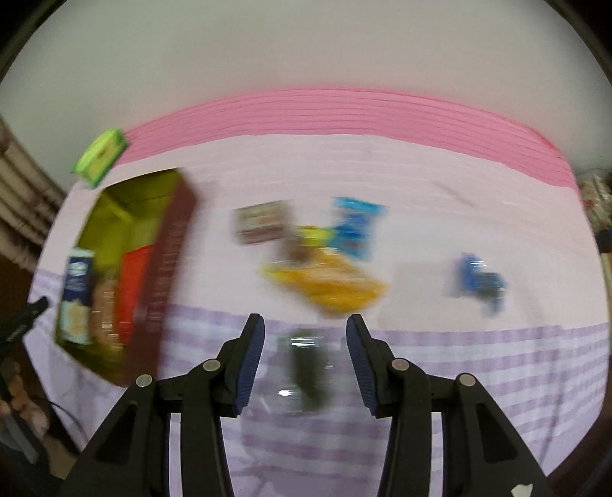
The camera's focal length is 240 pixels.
farther from camera (pixel (256, 170) vs pixel (172, 398)): pixel (256, 170)
nearer to lens (pixel (397, 213) / pixel (411, 89)): pixel (397, 213)
shallower of pixel (170, 103) and pixel (302, 418): pixel (302, 418)
